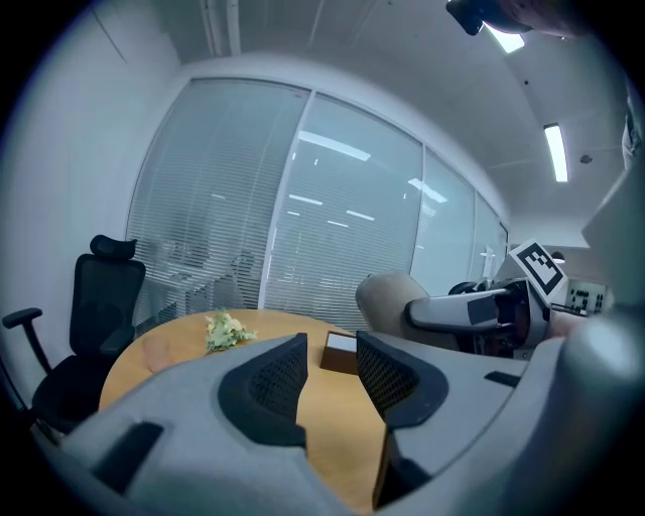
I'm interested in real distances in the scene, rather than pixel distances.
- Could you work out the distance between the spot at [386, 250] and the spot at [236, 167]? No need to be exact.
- It comes to 115 cm.
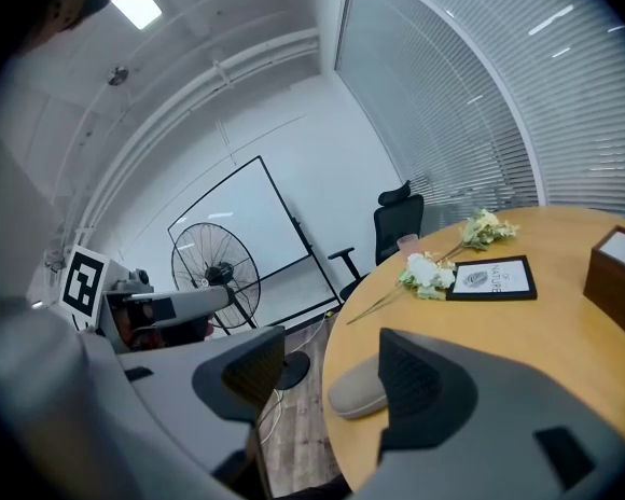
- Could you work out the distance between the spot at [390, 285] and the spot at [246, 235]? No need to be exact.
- It comes to 117 cm.
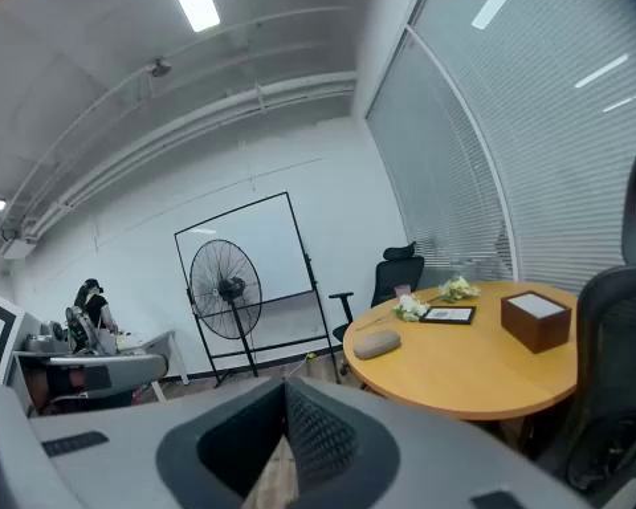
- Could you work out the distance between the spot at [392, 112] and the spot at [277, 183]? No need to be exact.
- It comes to 131 cm.
